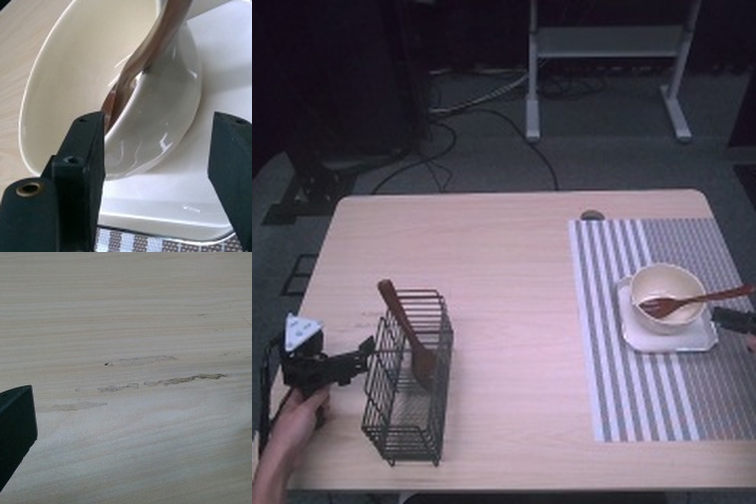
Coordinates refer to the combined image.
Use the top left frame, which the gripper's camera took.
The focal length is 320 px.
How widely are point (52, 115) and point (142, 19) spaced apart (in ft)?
0.285

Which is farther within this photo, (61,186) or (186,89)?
(186,89)

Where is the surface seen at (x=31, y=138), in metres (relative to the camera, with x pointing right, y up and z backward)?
(-0.059, -0.008, -0.197)

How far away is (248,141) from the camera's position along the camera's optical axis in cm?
8.1

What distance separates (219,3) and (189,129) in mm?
83

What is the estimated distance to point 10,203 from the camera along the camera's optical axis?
0.064m

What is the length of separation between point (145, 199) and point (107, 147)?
75 millimetres

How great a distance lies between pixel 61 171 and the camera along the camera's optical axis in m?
0.072

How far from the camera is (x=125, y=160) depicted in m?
0.148

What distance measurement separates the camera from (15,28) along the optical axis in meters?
0.546

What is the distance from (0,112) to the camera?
0.455 m

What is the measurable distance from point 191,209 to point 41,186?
0.117 metres

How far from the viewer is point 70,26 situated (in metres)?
0.209

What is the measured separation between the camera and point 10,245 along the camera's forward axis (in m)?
0.054

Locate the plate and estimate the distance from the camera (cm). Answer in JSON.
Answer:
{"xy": [226, 33], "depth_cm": 18.6}

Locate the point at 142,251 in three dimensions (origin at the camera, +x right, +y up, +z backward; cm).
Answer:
(1.0, -7.3, -18.7)

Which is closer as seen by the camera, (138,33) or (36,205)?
(36,205)

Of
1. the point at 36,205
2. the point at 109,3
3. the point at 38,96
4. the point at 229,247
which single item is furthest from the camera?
the point at 38,96
